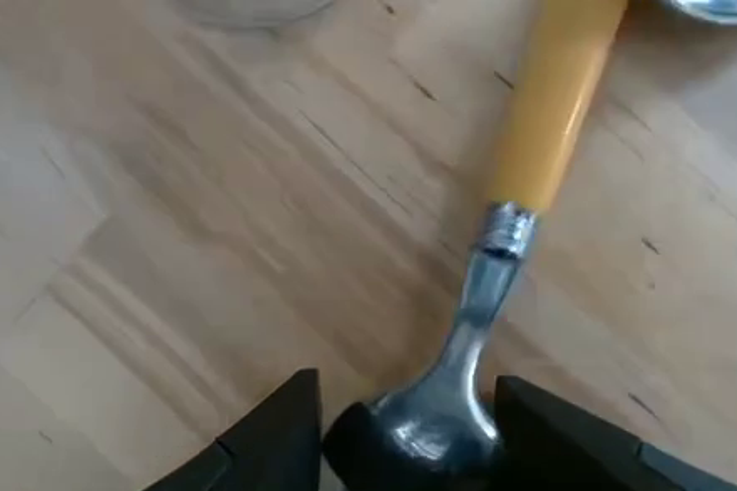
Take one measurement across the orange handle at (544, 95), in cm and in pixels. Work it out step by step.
Actual size ≈ 1.5 cm
Edge pixels: (516, 85), (585, 111)
Apparent size = √((585 − 516)² + (111 − 85)²) = 74 px
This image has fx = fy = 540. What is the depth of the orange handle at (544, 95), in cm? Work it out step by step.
Depth = focal length × actual size ÷ apparent size = 540 × 1.5 ÷ 74 = 10.9 cm
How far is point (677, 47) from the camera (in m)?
0.115
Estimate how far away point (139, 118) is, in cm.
11.5
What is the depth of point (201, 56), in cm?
11.5
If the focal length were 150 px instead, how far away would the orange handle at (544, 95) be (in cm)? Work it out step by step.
Depth = focal length × actual size ÷ apparent size = 150 × 1.5 ÷ 74 = 3.0 cm
